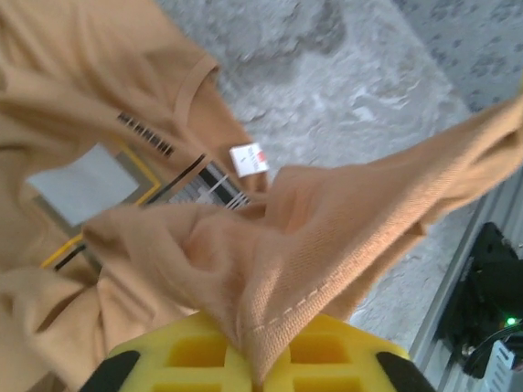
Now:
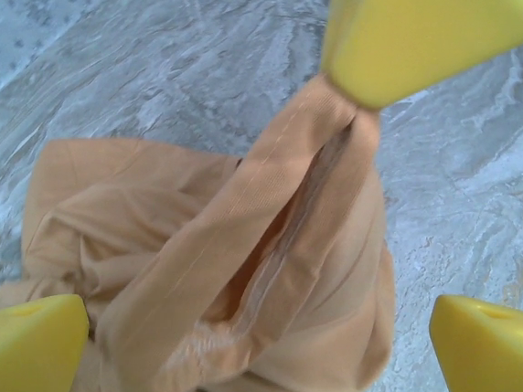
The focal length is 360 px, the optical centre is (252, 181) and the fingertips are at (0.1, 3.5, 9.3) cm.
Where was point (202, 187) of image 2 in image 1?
[166, 67]
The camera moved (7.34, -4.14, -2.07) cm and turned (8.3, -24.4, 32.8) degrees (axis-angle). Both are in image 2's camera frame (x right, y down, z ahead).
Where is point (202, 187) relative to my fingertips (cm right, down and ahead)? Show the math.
Match in image 1: (166, 67)
Lens distortion: small
Without the rotation = (166, 67) rotated by (-8.3, 24.4, -32.8) degrees = (283, 142)
Shift in x = 283 - 202 = 81 px
Pixels from centre = 283 - 252 = 31 px
Depth = (focal length · move right - pixels from centre · move ahead) / shift = (360 · 7.34 - 31 · (-2.07)) / 81 = (2642.4 - (-64.17)) / 81 = 2706.57 / 81 = 33.4 cm
Right of the camera = (x - centre x) · depth / focal length = (202 - 252) · 33.4 / 360 = -4.6 cm
Down from the camera = (y - centre y) · depth / focal length = (187 - 181) · 33.4 / 360 = 0.6 cm
From the fingertips = (right, down, depth) - fingertips = (-4.6, 0.6, 33.4) - (0.1, 3.5, 9.3) = (-4.7, -2.9, 24.1) cm
If I closed now, would that point be between the fingertips? no
